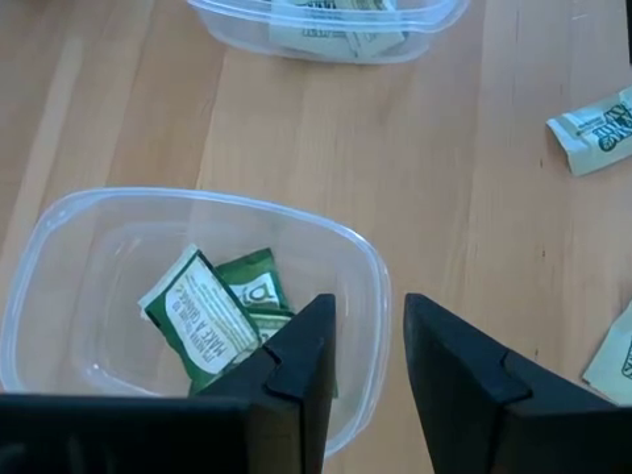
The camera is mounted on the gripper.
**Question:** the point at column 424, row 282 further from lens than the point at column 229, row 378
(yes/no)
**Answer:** Yes.

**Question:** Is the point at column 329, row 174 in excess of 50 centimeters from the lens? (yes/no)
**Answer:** No.

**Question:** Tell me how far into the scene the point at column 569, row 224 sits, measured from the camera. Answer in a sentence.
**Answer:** The depth is 20.9 centimeters.

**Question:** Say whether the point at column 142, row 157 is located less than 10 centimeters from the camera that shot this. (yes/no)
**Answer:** No.

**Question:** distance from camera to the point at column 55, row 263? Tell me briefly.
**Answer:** Around 21.4 centimeters.

